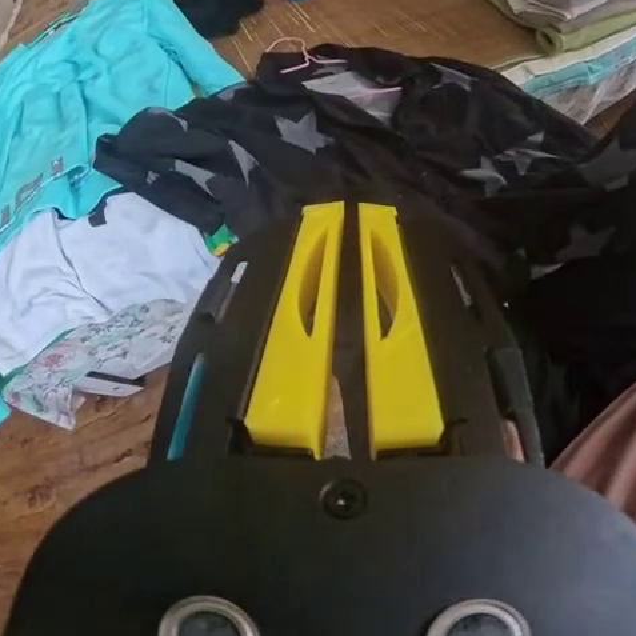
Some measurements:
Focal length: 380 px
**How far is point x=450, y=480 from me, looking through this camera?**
About 5.6 centimeters

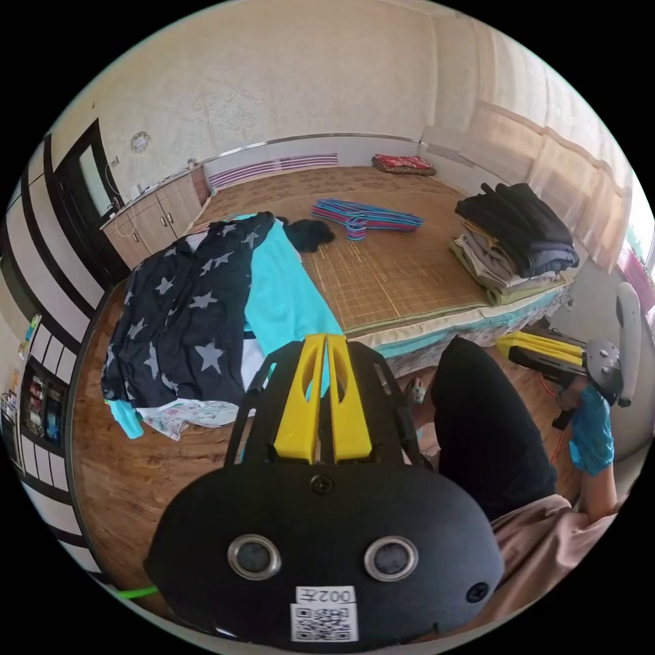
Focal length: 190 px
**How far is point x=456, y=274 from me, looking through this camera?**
About 58.8 centimeters

